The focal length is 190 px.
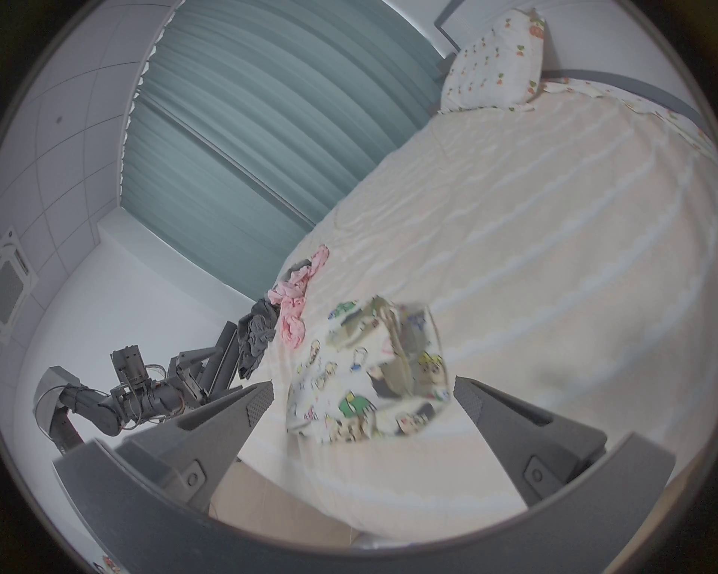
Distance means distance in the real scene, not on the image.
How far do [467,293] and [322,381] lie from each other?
0.238 meters

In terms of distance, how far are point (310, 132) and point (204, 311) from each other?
2.364 m

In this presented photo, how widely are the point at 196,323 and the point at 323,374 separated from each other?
2.618m

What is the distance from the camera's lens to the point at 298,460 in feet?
0.871

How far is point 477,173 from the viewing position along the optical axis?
330 mm

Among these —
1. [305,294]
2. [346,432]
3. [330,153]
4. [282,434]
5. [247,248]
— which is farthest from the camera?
[247,248]

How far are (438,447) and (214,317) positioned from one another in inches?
110.49

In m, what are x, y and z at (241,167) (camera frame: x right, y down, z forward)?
(-1.016, -1.030, 1.342)

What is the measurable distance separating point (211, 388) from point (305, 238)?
1.971m

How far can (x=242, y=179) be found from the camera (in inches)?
55.52

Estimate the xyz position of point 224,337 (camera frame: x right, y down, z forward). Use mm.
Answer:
(-1699, 628, 2097)

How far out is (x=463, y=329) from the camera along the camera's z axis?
0.698ft

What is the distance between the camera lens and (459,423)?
0.154 meters

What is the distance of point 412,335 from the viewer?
25.9cm

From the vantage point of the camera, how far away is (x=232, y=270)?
2181 mm

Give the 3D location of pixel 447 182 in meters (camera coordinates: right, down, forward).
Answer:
(0.208, -0.246, 0.397)

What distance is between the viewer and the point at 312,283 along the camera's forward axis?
0.729 meters

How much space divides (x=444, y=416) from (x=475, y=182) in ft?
1.334

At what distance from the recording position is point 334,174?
1400mm

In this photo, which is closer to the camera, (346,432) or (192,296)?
(346,432)

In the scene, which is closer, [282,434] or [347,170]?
[282,434]

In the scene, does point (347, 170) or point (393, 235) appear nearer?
point (393, 235)

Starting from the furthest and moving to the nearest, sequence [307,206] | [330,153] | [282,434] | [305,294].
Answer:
1. [307,206]
2. [330,153]
3. [305,294]
4. [282,434]
